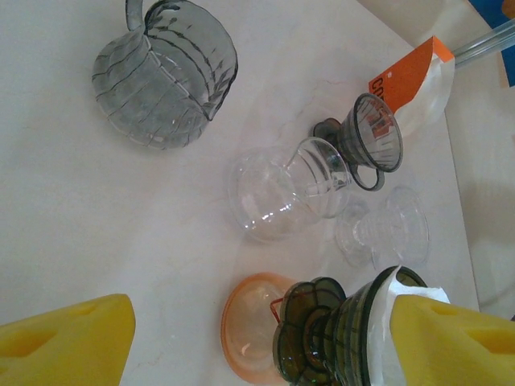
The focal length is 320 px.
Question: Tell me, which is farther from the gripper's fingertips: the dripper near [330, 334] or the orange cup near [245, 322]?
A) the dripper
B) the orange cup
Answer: B

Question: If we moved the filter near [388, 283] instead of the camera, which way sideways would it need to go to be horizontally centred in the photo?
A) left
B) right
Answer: A

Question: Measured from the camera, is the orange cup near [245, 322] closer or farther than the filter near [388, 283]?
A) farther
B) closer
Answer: A

